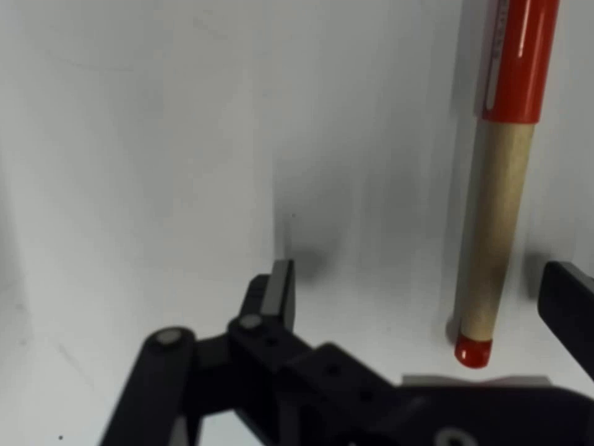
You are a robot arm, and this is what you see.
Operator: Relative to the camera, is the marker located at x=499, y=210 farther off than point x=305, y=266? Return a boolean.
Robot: False
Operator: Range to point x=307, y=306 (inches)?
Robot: 6.8 in.
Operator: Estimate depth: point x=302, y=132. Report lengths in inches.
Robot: 6.2 in.
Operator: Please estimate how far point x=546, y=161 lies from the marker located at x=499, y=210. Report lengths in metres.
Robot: 0.024 m.
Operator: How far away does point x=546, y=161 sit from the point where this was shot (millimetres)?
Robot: 146 mm.
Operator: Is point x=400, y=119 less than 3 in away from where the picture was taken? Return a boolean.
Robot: False
